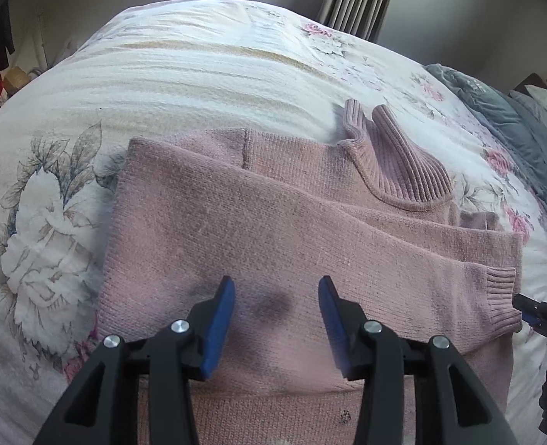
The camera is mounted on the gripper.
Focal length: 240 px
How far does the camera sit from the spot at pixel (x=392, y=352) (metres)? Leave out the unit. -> 0.06
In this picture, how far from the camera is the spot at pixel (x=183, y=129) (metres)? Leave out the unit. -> 0.19
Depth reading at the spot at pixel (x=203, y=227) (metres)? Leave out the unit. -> 0.13
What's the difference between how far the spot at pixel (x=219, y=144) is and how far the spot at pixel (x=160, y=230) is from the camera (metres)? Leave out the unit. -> 0.05
